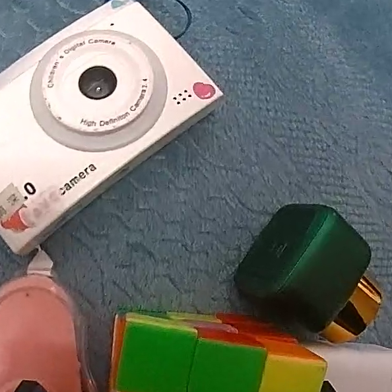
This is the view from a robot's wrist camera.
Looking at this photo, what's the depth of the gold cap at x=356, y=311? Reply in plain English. It's 12.9 cm away.
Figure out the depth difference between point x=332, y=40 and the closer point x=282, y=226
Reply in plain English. Close to 3.5 cm.
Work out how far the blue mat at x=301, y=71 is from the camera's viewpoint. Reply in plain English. I'd say 16.8 cm.
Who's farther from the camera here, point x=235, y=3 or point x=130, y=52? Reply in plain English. Point x=235, y=3 sits farther back.
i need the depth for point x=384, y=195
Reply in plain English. 16.8 cm or so.
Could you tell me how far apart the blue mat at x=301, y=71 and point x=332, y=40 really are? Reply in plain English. Just about 2.8 cm.
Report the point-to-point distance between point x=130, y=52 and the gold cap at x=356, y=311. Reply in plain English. Roughly 11.6 cm in a straight line.
